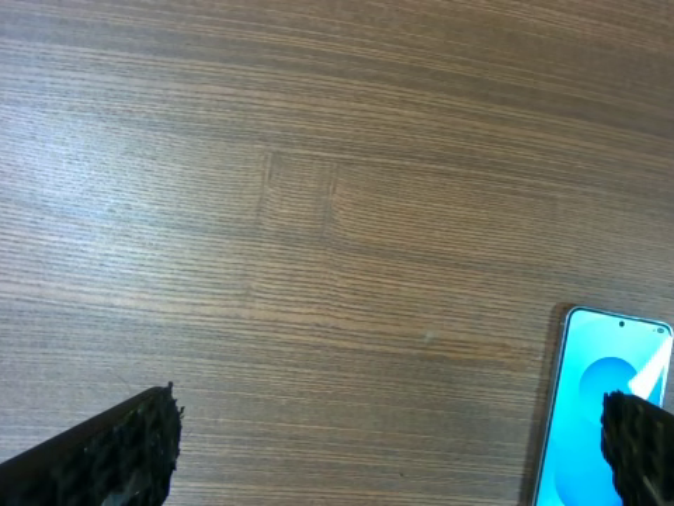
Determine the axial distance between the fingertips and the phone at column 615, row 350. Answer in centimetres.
15.1cm
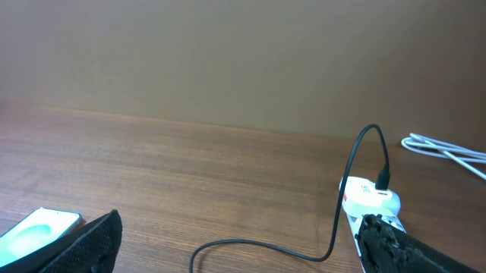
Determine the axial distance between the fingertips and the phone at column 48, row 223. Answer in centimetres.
16.6cm
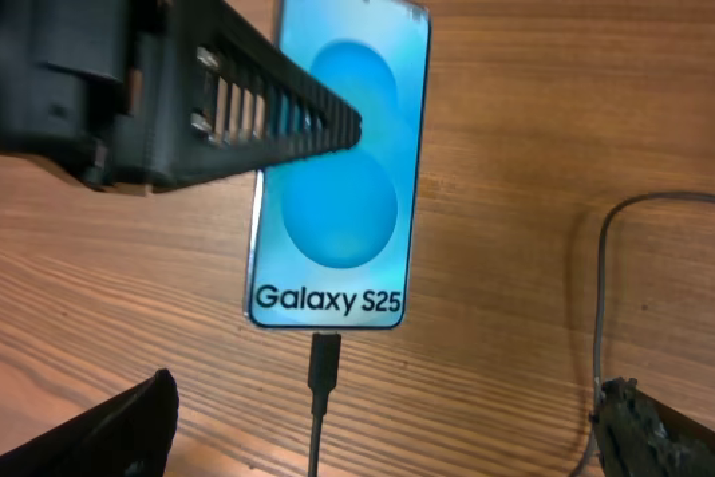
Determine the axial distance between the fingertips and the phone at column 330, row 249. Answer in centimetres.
8.8cm
